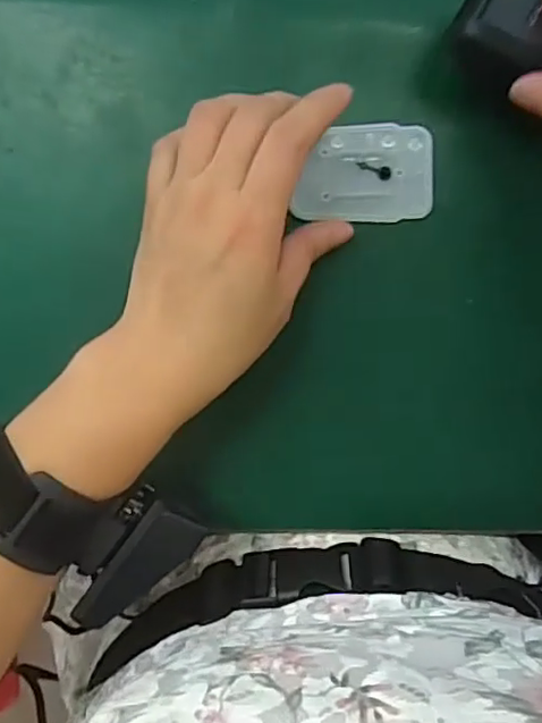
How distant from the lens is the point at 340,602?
0.29m

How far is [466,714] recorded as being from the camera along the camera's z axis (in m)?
0.17

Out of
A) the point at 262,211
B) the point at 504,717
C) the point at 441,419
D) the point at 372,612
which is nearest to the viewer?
the point at 504,717

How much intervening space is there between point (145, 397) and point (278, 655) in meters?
0.11

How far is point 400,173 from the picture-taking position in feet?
1.02

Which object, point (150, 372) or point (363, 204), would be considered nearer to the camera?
point (150, 372)

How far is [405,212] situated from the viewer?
31.3 centimetres

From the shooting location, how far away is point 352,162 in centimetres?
31.1

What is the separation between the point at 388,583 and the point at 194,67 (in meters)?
0.26

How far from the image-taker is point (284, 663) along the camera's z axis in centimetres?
19.9

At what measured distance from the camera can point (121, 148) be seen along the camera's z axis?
30.7 centimetres

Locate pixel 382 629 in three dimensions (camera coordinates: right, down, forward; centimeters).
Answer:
(3.8, 9.2, 22.7)

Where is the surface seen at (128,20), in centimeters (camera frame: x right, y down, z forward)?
(-6.6, -15.7, 30.0)

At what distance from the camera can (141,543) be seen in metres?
0.28

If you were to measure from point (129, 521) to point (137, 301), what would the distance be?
0.307ft

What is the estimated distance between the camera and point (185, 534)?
0.945 ft

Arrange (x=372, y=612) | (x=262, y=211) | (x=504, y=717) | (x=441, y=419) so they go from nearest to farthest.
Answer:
(x=504, y=717), (x=262, y=211), (x=372, y=612), (x=441, y=419)

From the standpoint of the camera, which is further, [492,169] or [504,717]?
[492,169]

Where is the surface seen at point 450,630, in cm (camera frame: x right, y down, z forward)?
(6.1, 9.0, 22.2)

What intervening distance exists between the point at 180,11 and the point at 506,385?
0.764 ft

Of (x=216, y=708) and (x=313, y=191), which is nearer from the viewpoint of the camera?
(x=216, y=708)

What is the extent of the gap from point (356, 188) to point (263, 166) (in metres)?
0.08
